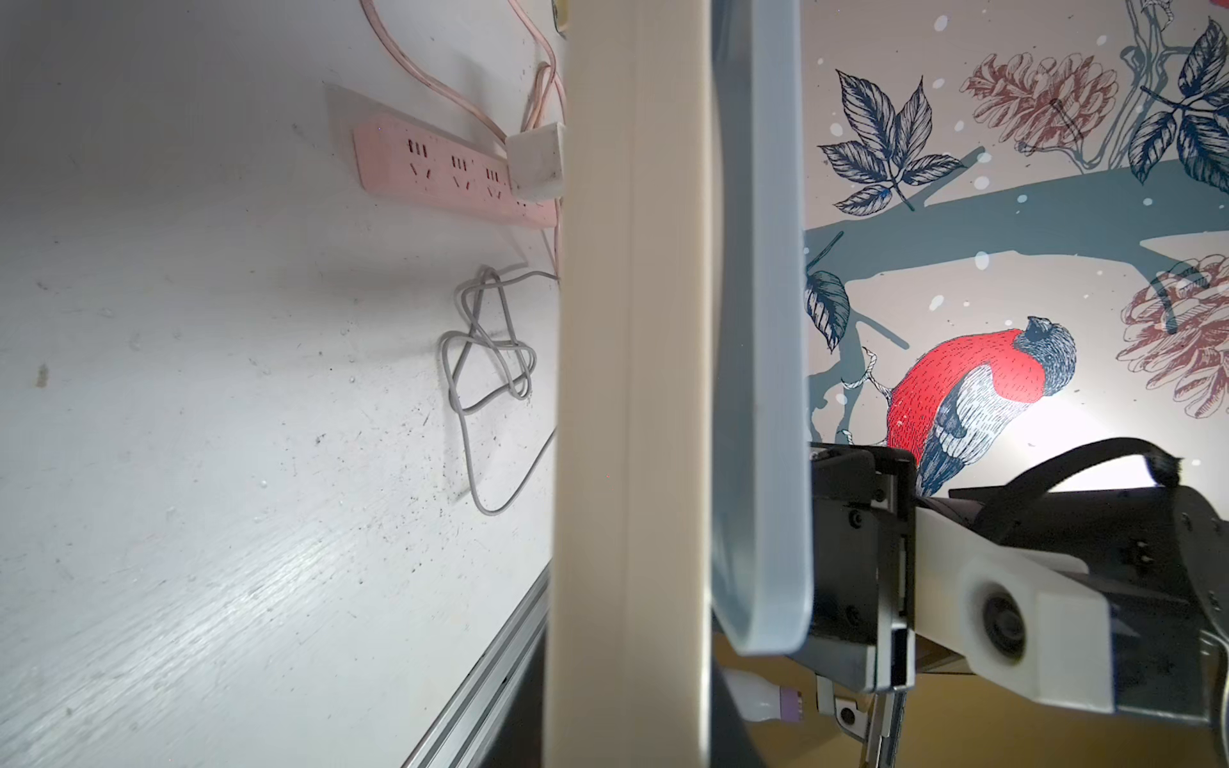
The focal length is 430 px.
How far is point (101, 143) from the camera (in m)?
0.179
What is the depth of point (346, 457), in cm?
27.3
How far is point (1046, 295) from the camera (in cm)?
62.8
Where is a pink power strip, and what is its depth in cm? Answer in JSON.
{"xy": [416, 166], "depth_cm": 30.1}
